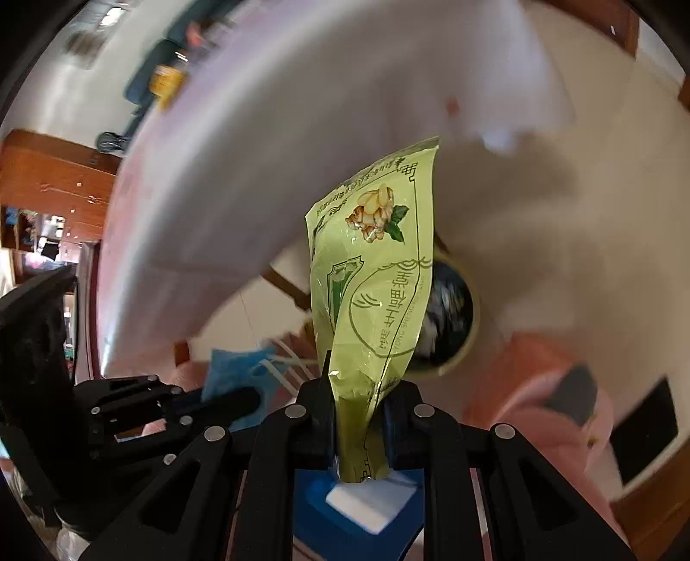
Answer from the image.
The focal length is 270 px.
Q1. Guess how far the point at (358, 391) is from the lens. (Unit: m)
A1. 0.083 m.

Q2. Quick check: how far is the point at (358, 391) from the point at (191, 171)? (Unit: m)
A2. Somewhere around 0.225 m.

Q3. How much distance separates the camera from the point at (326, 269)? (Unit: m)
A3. Somewhere near 0.103 m.

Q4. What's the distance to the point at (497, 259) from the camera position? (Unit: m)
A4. Depth: 0.669 m.

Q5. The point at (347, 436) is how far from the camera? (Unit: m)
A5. Roughly 0.081 m from the viewpoint.

